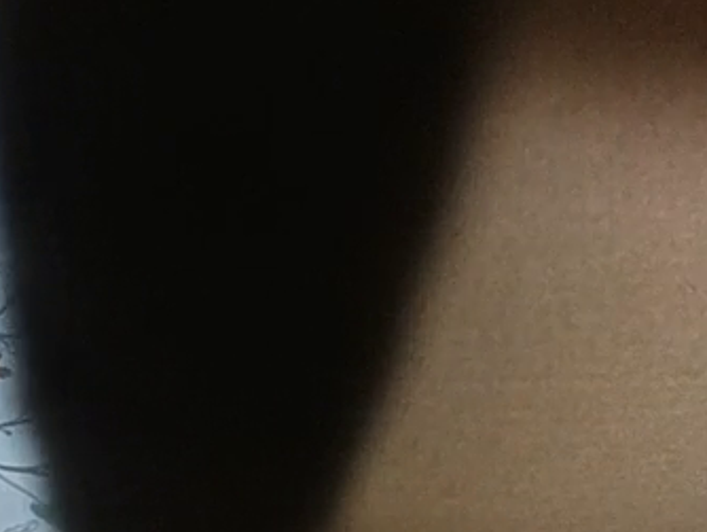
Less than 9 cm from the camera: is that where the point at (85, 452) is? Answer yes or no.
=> no
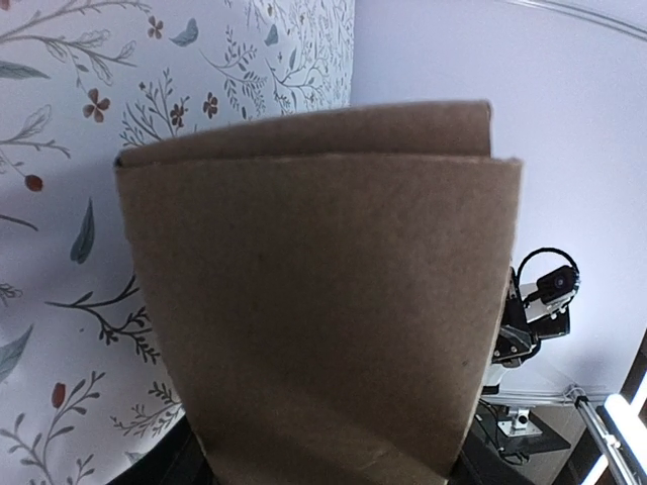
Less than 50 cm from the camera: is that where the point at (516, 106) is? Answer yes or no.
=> no
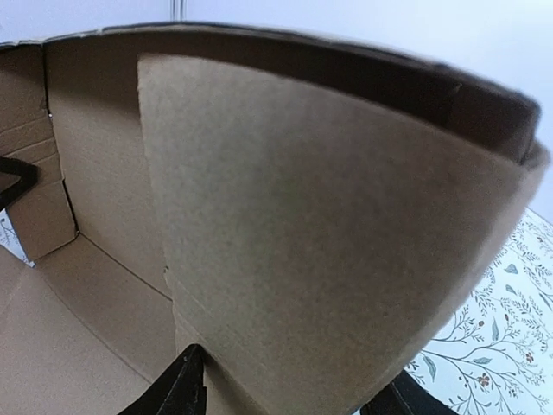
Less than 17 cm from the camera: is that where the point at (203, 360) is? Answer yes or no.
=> yes
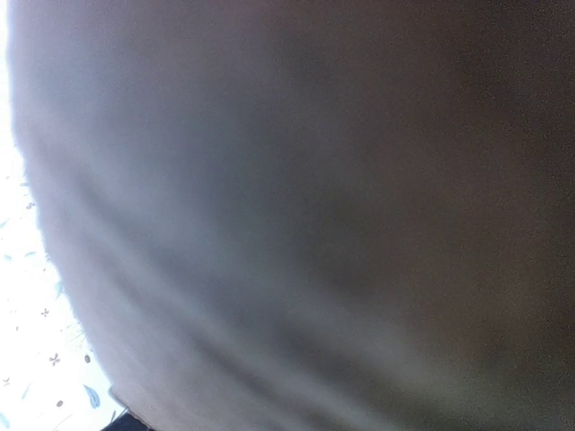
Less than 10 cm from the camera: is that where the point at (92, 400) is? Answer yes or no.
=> no
